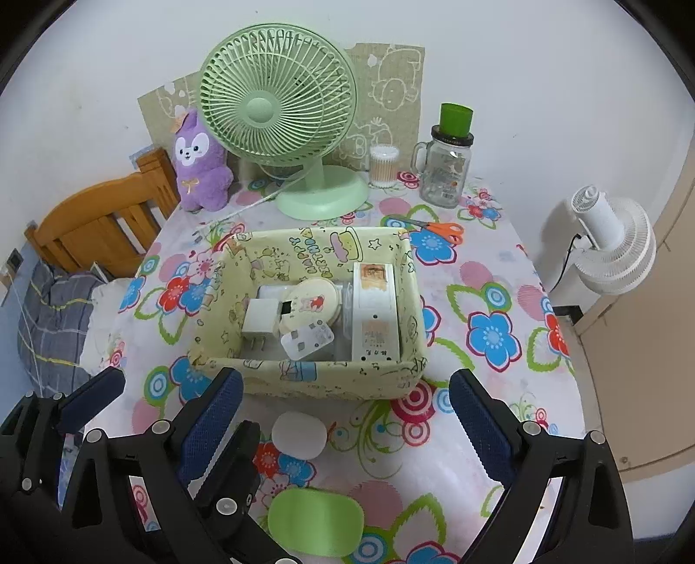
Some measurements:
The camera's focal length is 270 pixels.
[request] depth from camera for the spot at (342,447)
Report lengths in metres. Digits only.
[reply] 0.235
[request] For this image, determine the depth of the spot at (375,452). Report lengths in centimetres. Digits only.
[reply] 23.0
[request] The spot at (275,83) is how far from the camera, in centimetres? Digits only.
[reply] 21.3
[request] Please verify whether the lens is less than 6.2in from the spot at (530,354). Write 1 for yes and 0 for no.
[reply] 0
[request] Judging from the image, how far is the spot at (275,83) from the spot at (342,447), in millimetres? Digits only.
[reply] 387
